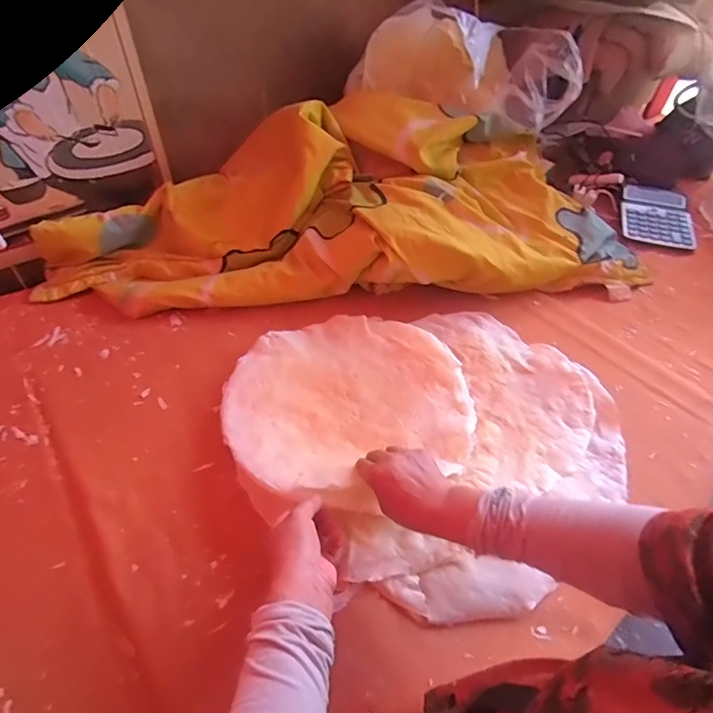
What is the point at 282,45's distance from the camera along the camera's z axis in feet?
2.98

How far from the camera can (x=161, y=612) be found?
0.49 metres

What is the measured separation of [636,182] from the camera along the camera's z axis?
43.38 inches

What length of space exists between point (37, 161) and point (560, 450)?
981mm

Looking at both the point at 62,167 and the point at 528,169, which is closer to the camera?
the point at 62,167

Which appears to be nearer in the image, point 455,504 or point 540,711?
point 540,711

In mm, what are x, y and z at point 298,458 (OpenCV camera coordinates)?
(-76, 132, 588)

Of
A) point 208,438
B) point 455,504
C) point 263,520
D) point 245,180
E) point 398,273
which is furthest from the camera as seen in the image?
point 245,180

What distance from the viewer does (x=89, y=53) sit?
2.470 feet

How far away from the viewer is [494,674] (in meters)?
0.41

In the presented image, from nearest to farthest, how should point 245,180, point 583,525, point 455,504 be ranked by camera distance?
point 583,525 → point 455,504 → point 245,180

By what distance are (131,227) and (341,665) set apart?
0.81 m

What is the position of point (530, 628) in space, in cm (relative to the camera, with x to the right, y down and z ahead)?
(18.8, 29.4, 49.0)

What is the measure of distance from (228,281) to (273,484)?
0.41 metres

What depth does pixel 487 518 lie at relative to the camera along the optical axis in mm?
423

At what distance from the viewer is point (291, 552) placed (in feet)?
1.40

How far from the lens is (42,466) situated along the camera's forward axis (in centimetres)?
60.7

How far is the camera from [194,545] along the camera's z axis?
1.768 feet

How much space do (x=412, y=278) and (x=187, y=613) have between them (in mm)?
583

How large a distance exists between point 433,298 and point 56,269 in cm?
74.6

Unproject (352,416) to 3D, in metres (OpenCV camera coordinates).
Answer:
(-0.006, 0.086, 0.654)

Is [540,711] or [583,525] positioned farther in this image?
[583,525]

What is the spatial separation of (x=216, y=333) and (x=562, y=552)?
61.9 cm
